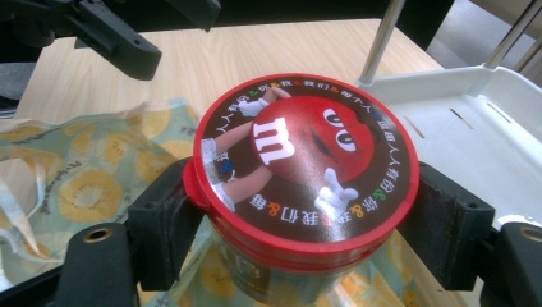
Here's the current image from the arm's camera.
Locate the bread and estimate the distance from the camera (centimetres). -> I can't tell, because I don't see any bread.
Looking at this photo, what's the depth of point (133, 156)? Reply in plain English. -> Point (133, 156) has a depth from the camera of 25.1 centimeters.
